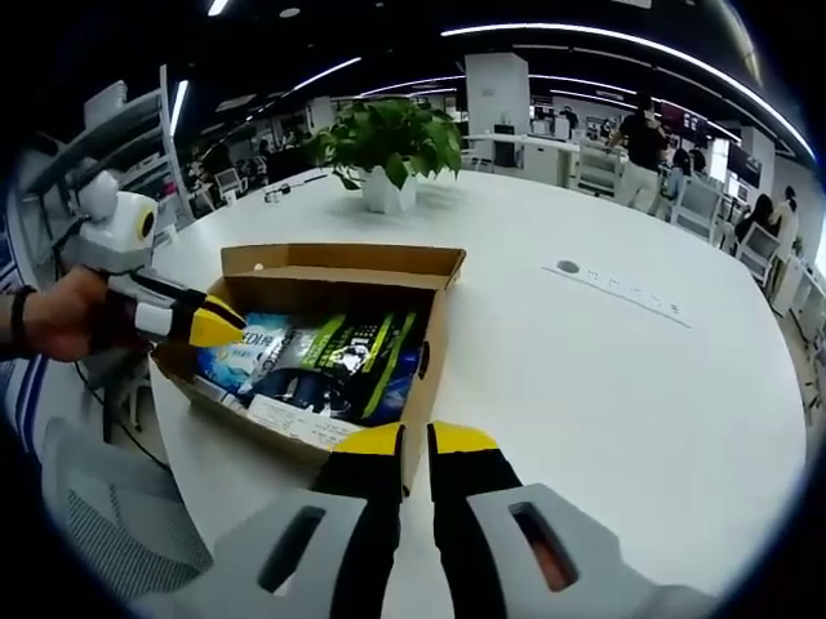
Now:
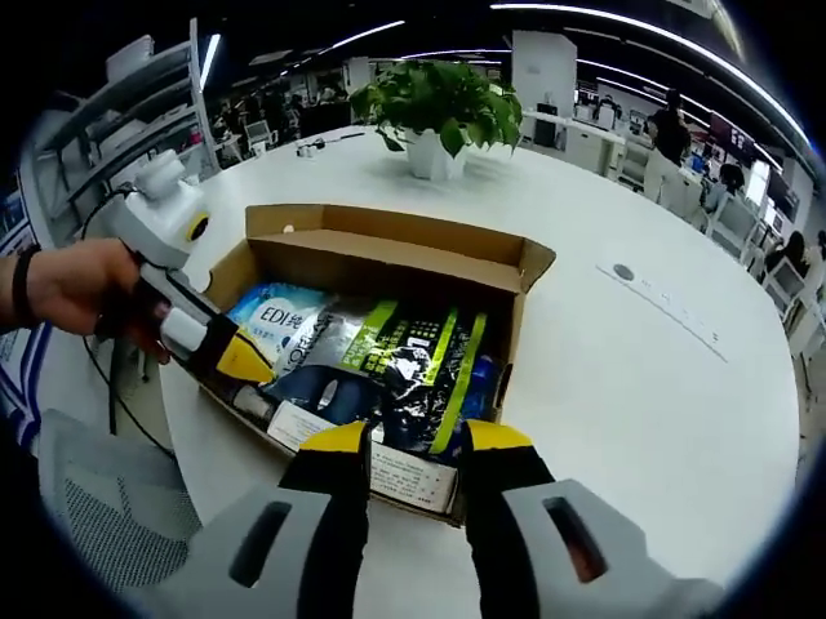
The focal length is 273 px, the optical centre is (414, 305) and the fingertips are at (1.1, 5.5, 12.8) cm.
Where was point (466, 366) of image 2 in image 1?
[394, 353]
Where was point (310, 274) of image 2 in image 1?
[277, 301]
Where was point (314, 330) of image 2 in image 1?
[282, 344]
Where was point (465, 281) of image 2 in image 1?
[394, 287]
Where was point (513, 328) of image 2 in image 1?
[431, 317]
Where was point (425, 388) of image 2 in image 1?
[363, 374]
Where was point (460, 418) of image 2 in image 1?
[388, 393]
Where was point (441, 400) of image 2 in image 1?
[375, 382]
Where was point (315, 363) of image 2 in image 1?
[282, 366]
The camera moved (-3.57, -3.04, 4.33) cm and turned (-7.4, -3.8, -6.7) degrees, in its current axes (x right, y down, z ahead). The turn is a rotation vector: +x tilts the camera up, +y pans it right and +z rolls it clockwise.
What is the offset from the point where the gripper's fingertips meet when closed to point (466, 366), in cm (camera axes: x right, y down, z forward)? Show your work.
Same point in image 1: (394, 353)
Lens distortion: small
Without the rotation = (394, 353) rotated by (7.4, 3.8, 6.7) degrees = (409, 316)
Disparity in x = 409 − 466 = -57 px
Pixels from centre = 409 − 414 = -5 px
Depth = (focal length × move right − pixels from centre × move ahead) ÷ disparity = (273 × (-3.57) − (-5) × 4.33) ÷ (-57) = (-974.61 − (-21.65)) ÷ (-57) = -952.96 ÷ (-57) = 16.7 cm
Right of the camera ≈ 3.3 cm
Down from the camera ≈ 3.9 cm
Offset = (right, down, depth) − fingertips = (3.3, 3.9, 16.7) − (1.1, 5.5, 12.8) = (2.2, -1.6, 3.9) cm
If I closed now, would that point be between the fingertips? no
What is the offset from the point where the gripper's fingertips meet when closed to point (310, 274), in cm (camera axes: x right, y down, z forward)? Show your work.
Same point in image 1: (277, 301)
Lens distortion: small
Without the rotation = (277, 301) rotated by (7.4, 3.8, 6.7) degrees = (301, 251)
Disparity in y = 251 − 274 = -23 px
Pixels from centre = 251 − 305 = -54 px
Depth = (focal length × move down − pixels from centre × move ahead) ÷ disparity = (273 × (-3.04) − (-54) × 4.33) ÷ (-23) = (-829.92 − (-233.82)) ÷ (-23) = -596.1 ÷ (-23) = 25.9 cm
Right of the camera ≈ -10.4 cm
Down from the camera ≈ -3.1 cm
Offset = (right, down, depth) − fingertips = (-10.4, -3.1, 25.9) − (1.1, 5.5, 12.8) = (-11.5, -8.6, 13.1) cm
If I closed now, would that point be between the fingertips? no
